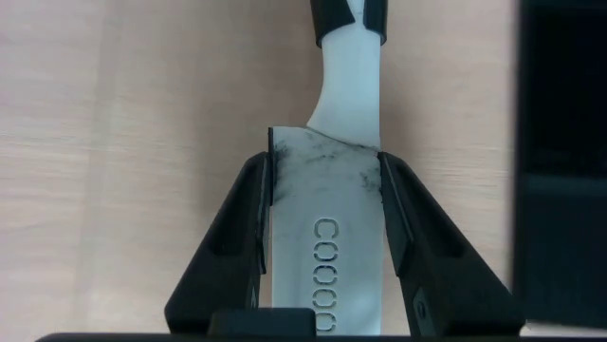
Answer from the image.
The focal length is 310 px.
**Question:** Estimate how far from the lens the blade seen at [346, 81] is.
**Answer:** 5.0 in

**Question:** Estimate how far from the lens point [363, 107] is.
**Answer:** 5.0 in

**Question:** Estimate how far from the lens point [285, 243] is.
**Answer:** 4.8 in

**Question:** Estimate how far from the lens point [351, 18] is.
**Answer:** 4.9 in

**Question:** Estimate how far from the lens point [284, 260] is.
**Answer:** 4.8 in

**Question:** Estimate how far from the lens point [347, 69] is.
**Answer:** 5.0 in

